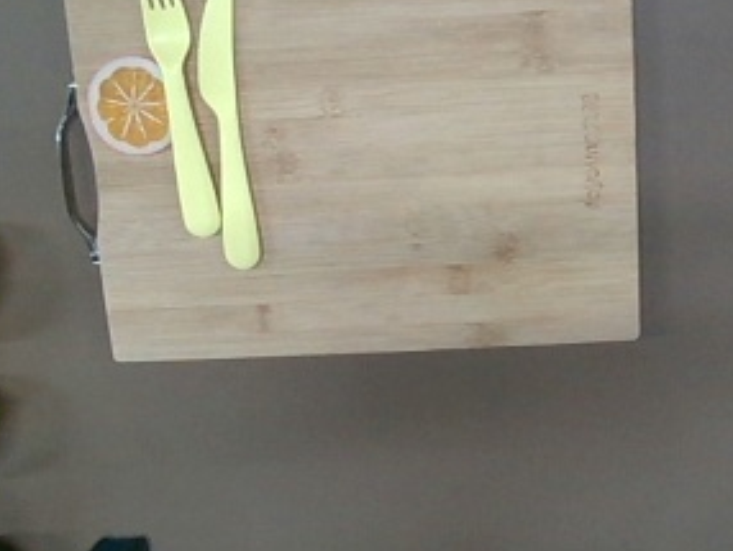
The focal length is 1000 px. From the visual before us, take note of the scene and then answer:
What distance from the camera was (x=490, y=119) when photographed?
0.577 metres

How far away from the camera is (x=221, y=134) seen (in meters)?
0.599

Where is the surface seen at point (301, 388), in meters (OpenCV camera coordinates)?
(-0.039, 0.070, 0.653)

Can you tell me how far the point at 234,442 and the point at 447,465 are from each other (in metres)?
0.138

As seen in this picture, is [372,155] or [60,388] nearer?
[372,155]

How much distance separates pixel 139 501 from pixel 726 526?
0.385 m

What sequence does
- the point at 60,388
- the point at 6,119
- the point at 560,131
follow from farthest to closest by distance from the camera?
1. the point at 60,388
2. the point at 6,119
3. the point at 560,131

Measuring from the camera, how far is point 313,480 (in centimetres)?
67.1

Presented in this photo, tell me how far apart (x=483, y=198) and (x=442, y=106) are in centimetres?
6.0

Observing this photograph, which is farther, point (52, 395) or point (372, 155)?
point (52, 395)

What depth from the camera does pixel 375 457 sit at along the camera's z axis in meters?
0.661

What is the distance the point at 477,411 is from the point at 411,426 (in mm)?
44

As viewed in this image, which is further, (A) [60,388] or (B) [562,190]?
(A) [60,388]

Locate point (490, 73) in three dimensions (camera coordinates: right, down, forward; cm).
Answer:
(7.3, -11.8, 56.9)

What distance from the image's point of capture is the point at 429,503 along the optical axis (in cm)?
66.5

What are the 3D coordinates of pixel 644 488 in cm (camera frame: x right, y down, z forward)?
(18.2, 13.9, 64.3)

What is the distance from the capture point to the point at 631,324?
1.971 feet

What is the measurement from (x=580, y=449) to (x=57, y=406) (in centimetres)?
33.6

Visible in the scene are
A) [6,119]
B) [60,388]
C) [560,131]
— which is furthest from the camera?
[60,388]

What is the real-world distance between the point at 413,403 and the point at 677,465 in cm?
17.6

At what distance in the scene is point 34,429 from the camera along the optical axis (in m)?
0.685

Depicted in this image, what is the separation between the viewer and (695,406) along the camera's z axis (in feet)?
2.040

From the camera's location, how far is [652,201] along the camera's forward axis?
0.588 meters
